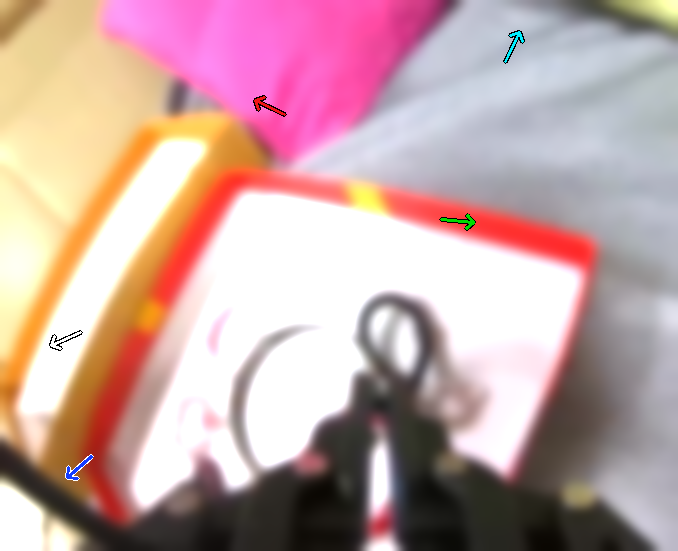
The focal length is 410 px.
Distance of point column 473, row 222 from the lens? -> 17.7 cm
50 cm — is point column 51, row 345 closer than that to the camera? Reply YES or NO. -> YES
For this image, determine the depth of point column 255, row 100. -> 30.8 cm
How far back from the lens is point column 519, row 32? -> 26.8 cm
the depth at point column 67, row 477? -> 25.1 cm
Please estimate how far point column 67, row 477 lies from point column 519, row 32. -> 51.8 cm
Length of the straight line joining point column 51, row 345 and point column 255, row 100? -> 31.6 cm
